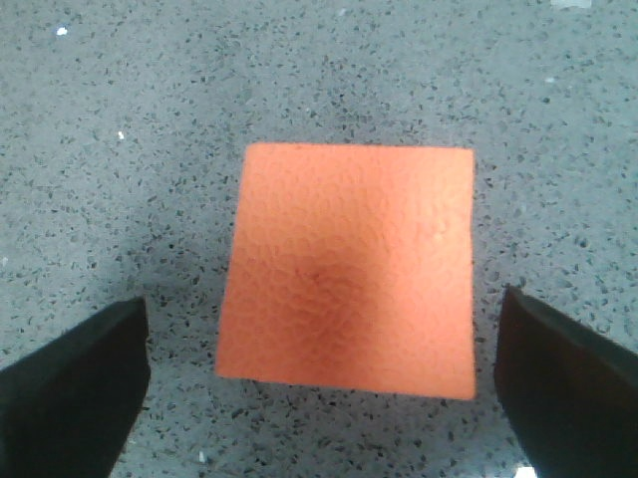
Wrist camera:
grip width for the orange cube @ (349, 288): 57 millimeters
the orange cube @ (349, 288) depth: 115 millimeters
